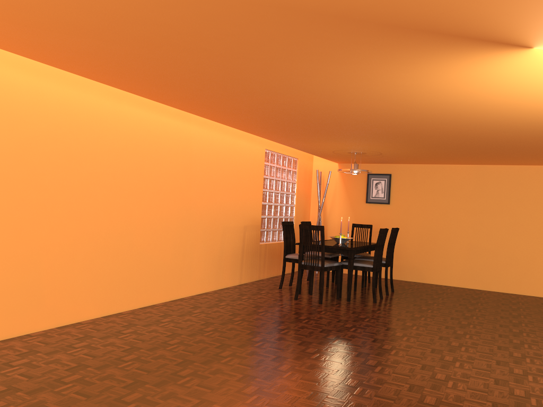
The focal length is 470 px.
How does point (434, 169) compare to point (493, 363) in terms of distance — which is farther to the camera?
point (434, 169)

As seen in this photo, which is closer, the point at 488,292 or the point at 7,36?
the point at 7,36

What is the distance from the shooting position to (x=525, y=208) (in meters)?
6.23

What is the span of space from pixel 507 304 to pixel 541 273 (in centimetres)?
108

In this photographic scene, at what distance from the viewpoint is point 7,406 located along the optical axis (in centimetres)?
210

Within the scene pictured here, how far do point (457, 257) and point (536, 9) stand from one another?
17.7ft

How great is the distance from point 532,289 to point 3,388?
20.0 feet

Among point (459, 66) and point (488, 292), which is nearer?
point (459, 66)

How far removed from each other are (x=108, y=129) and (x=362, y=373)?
2611mm

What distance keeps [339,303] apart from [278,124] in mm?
1982

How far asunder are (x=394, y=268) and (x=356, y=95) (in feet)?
14.6

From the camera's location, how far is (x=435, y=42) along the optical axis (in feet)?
6.68

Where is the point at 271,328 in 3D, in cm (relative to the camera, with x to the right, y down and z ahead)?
(0, 99, 371)

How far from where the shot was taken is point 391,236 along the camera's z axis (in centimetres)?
557

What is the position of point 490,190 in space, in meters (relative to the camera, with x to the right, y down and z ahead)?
(2.99, -0.18, 6.43)

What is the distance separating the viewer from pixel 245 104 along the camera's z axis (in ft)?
11.5

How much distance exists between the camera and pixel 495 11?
1.70 m

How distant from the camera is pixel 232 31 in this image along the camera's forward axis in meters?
2.05

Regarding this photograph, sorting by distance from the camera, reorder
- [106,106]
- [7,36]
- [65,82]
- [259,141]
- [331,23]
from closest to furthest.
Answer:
[331,23] → [7,36] → [65,82] → [106,106] → [259,141]

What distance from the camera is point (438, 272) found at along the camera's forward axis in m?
6.69

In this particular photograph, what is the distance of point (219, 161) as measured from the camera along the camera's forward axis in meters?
5.18

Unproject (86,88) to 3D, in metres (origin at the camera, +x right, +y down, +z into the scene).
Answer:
(-1.39, -0.87, 3.53)

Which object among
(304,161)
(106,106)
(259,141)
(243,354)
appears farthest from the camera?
(304,161)
